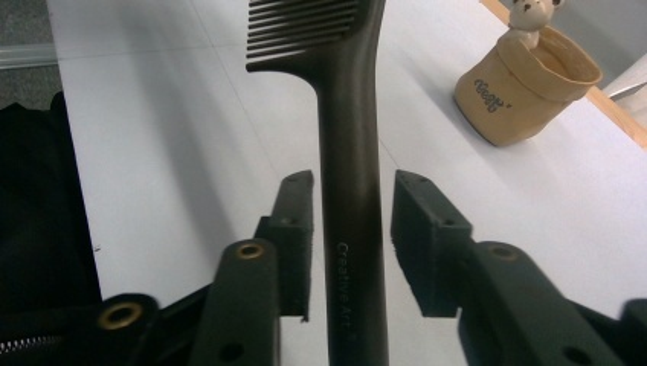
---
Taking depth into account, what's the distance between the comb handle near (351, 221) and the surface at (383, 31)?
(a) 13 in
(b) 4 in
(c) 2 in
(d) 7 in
(a) 13 in
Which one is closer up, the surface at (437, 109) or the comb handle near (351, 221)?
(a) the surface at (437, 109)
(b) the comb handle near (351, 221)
(b) the comb handle near (351, 221)
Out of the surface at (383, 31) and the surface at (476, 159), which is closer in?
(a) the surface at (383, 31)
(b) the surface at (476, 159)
(b) the surface at (476, 159)
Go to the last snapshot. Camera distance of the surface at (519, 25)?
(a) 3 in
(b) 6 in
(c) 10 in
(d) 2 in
(c) 10 in
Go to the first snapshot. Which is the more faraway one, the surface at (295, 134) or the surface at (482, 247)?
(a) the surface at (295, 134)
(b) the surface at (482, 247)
(a) the surface at (295, 134)
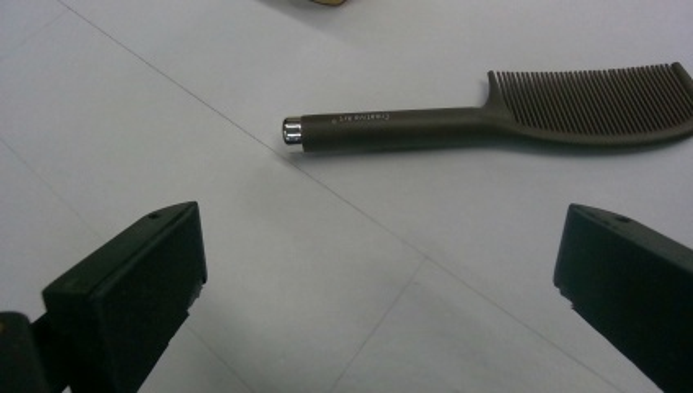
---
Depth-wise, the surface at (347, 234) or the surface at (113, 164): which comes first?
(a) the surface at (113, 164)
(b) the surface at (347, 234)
(b) the surface at (347, 234)
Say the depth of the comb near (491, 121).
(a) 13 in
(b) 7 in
(b) 7 in
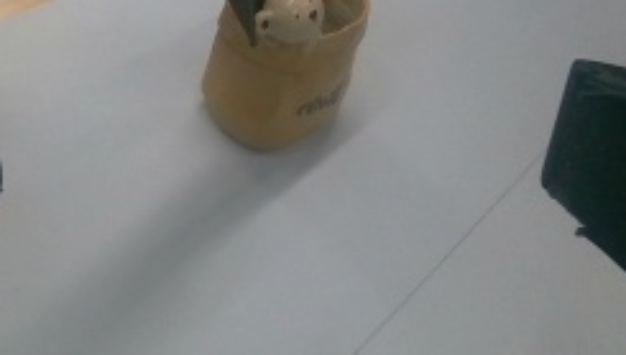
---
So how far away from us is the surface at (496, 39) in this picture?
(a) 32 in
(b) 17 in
(b) 17 in
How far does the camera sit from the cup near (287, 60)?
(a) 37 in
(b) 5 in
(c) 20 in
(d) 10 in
(d) 10 in
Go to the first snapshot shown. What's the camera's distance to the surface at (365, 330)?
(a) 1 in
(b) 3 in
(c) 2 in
(b) 3 in
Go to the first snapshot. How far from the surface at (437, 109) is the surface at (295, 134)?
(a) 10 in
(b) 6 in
(b) 6 in
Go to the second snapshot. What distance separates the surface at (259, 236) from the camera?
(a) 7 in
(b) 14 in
(a) 7 in
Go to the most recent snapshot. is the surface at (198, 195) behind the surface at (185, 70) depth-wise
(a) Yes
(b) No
(b) No
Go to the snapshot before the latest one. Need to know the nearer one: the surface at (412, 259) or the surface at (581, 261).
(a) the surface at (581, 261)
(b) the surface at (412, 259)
(a) the surface at (581, 261)
